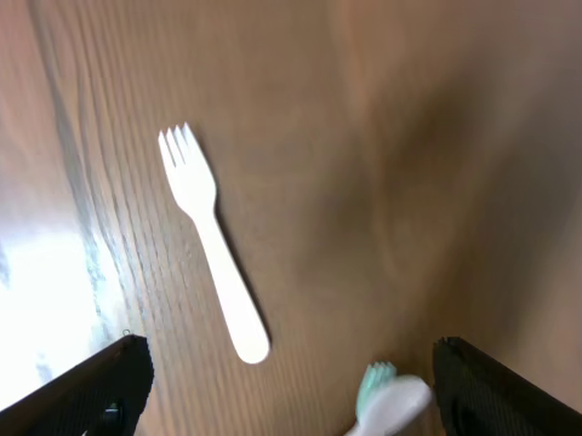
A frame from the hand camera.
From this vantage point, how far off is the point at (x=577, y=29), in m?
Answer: roughly 0.315 m
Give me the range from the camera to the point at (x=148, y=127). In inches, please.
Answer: roughly 10.0 in
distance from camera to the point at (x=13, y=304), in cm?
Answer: roughly 24.3 cm
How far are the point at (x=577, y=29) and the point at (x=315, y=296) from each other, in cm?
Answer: roughly 29.9 cm
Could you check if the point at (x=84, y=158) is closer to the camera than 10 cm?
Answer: no
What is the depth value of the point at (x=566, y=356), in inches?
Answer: roughly 12.6 in
